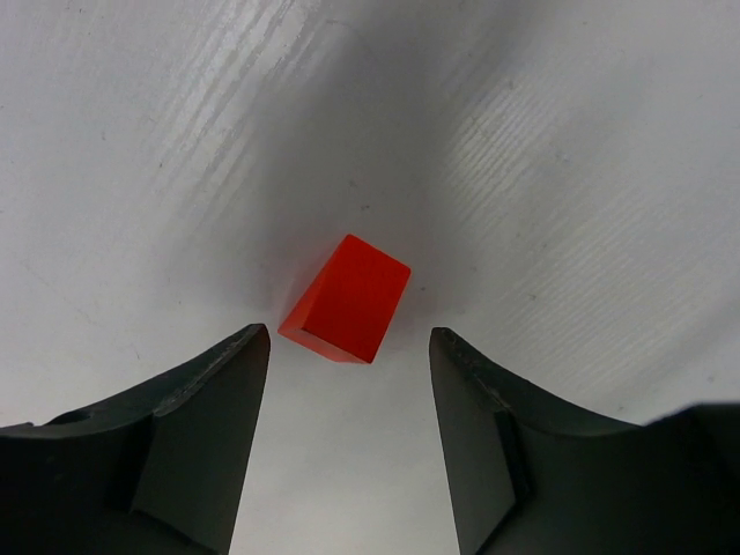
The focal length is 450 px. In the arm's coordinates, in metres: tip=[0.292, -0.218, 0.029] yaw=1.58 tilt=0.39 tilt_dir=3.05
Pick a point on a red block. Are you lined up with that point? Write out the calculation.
Red block: at (353, 295)
Going straight down, the gripper lands at: (349, 335)
Gap right in the picture ≈ 0.001 m
Gap up in the picture ≈ 0.020 m
Picture right, in the arm's axes = (cos(yaw), sin(yaw)) = (cos(1.58), sin(1.58)) = (-0.009, 1.000)
Picture up, in the arm's axes = (-sin(yaw), cos(yaw)) = (-1.000, -0.009)
Move = gap right × picture right + gap up × picture up = 0.001 × (-0.009, 1.000) + 0.020 × (-1.000, -0.009) = (-0.020, 0.001) m
Target = tip + move = (0.292, -0.218) + (-0.020, 0.001) = (0.272, -0.217) m
Length of the move = √((-0.020)² + 0.001²) = 0.02002 m
Lined up (within 0.02 m)? 0.02002 ≥ 0.02, so no
